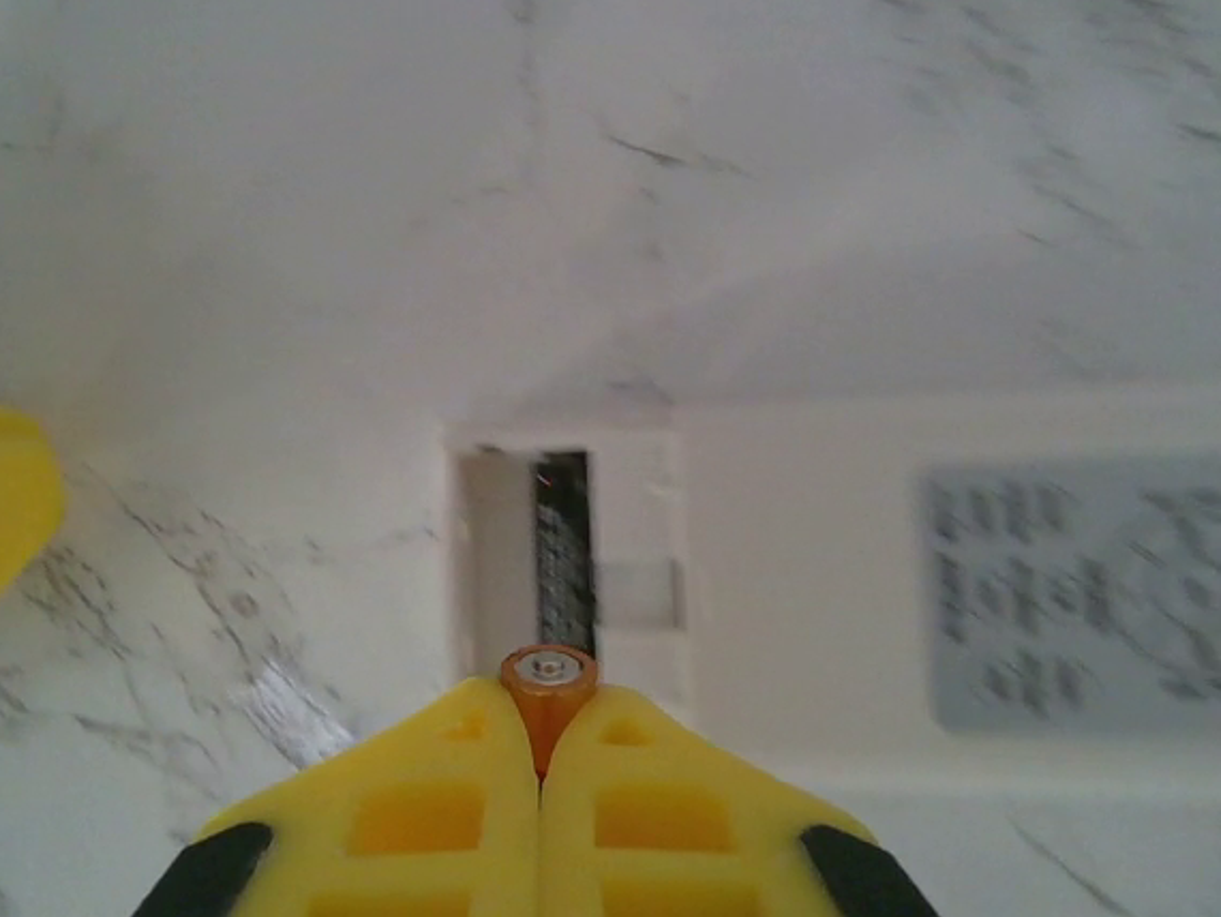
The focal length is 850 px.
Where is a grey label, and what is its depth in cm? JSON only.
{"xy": [1072, 570], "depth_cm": 10.9}
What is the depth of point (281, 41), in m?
0.161
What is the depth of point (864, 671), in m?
0.114
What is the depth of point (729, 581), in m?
0.118
